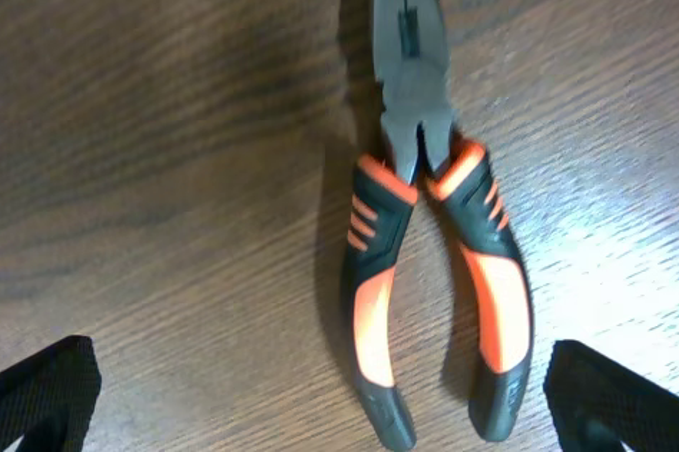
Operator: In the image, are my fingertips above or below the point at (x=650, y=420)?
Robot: Above
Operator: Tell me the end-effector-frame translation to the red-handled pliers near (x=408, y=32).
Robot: 2.2 centimeters to the right, 6.0 centimeters up and 5.0 centimeters forward
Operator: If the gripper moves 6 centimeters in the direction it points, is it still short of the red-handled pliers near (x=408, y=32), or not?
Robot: Nope
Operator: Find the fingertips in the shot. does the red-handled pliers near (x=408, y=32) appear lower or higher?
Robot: Higher
